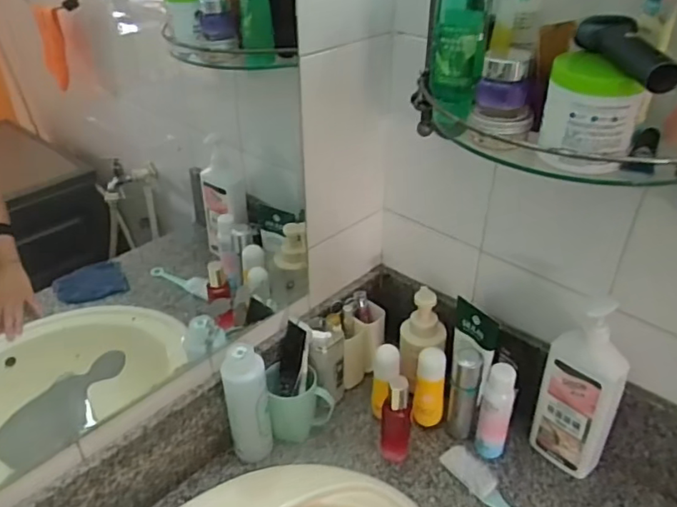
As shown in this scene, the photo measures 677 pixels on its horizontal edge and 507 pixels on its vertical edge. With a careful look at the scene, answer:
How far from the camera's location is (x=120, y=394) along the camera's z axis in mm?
1045

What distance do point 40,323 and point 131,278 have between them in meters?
0.198

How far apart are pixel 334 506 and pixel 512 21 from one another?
65.5 centimetres

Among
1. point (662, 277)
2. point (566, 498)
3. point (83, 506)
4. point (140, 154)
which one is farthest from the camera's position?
point (140, 154)

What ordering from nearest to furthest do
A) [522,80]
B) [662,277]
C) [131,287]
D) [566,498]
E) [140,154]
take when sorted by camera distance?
[522,80] < [566,498] < [662,277] < [131,287] < [140,154]

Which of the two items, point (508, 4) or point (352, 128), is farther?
point (352, 128)

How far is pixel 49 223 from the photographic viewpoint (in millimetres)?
1476

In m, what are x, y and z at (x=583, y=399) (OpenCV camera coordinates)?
(0.335, 0.200, 0.767)

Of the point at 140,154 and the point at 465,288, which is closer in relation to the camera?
the point at 465,288

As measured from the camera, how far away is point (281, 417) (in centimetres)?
87.1

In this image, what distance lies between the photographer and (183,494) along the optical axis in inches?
32.78

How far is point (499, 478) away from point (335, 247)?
1.417 ft

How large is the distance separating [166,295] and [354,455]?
0.547 metres

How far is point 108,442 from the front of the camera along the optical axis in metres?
0.721

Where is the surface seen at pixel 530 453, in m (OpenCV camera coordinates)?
(0.300, 0.311, 0.871)

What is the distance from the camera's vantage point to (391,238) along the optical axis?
1.022m

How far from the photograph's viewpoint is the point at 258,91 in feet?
3.621

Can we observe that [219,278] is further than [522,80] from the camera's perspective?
Yes

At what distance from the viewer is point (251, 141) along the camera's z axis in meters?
1.167

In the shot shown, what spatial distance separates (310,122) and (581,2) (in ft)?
1.169

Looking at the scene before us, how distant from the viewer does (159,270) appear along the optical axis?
124.2 centimetres

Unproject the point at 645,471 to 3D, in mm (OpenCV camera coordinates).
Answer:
(443, 315, 806)

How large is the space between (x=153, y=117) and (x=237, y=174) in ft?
1.898
